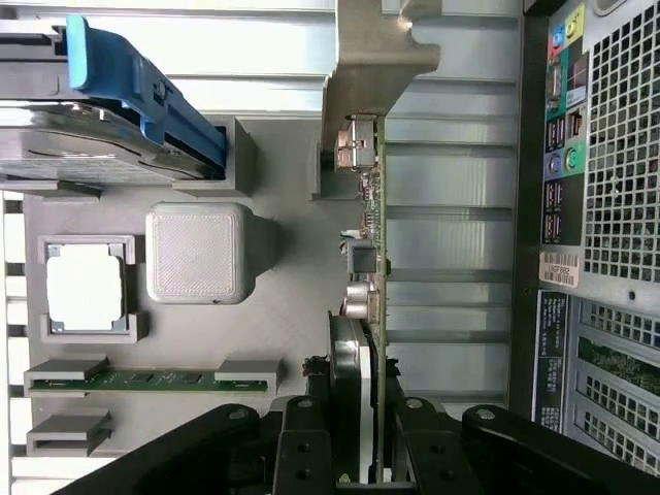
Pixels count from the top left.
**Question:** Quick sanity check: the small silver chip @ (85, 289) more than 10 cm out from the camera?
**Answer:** Yep

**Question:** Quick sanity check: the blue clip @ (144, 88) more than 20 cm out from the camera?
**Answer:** Nope

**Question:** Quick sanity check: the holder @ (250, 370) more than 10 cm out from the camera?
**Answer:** Yep

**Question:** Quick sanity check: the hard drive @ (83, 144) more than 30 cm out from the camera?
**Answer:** Nope

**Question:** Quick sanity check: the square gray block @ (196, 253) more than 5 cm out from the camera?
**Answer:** Yep

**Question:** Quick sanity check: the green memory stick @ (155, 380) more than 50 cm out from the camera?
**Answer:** Nope

